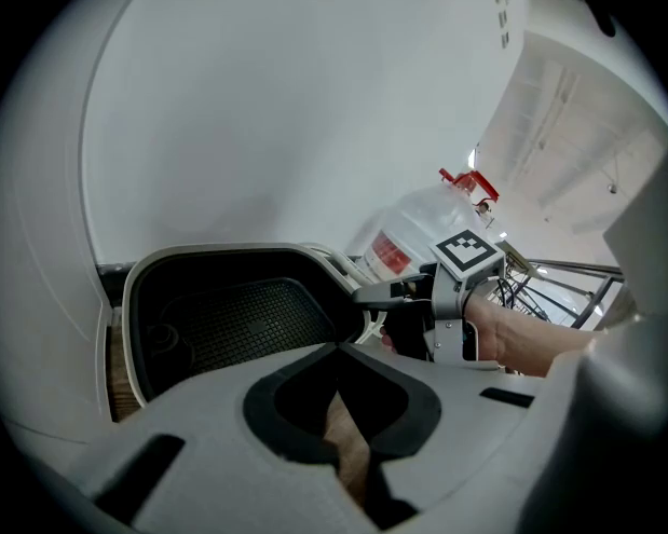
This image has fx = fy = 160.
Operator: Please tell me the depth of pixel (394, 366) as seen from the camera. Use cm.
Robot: About 7.3 centimeters.
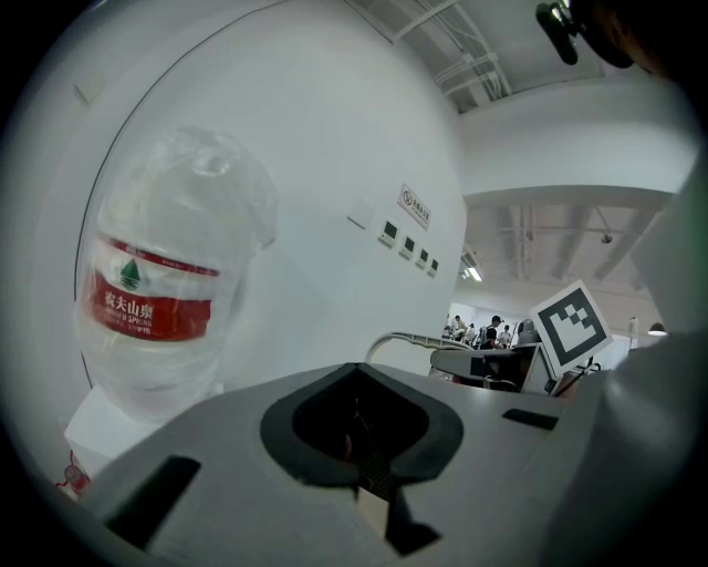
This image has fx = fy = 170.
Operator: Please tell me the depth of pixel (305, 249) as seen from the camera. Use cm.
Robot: About 46.7 centimeters.
